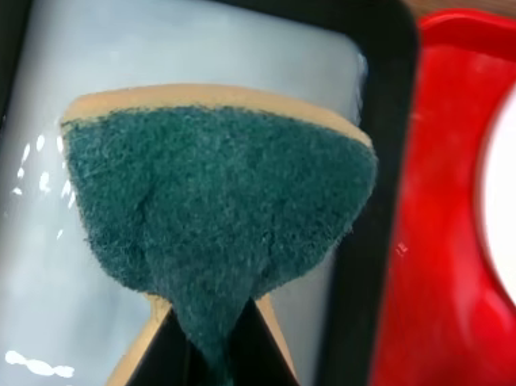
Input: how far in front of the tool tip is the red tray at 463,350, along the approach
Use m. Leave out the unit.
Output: 0.099
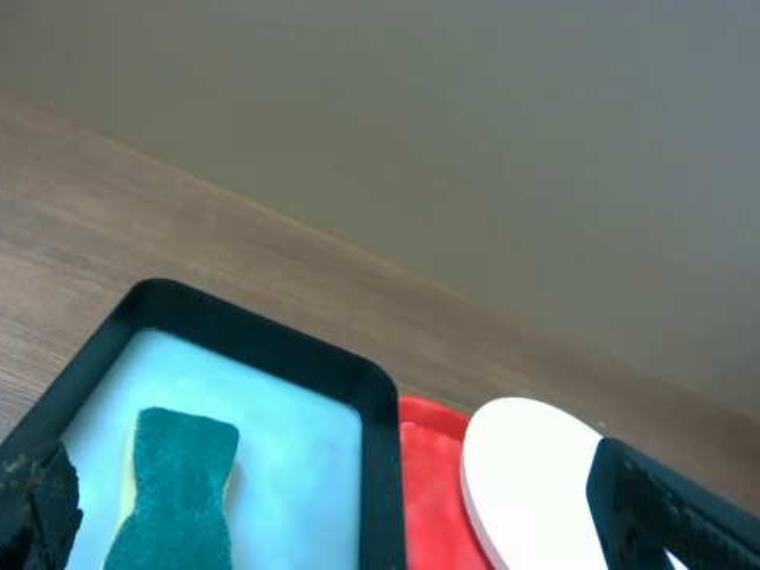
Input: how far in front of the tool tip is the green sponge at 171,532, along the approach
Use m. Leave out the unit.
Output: 0.082
